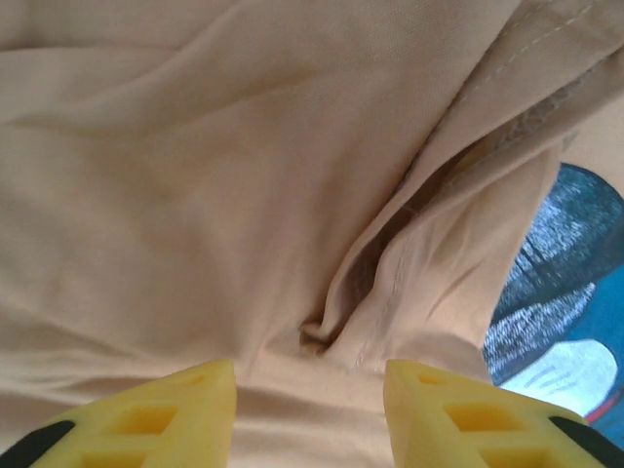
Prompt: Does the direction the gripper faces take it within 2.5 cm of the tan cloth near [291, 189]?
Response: No

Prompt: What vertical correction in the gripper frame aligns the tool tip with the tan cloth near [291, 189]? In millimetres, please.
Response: 40 up

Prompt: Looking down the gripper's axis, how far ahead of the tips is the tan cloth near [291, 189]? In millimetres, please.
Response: 24

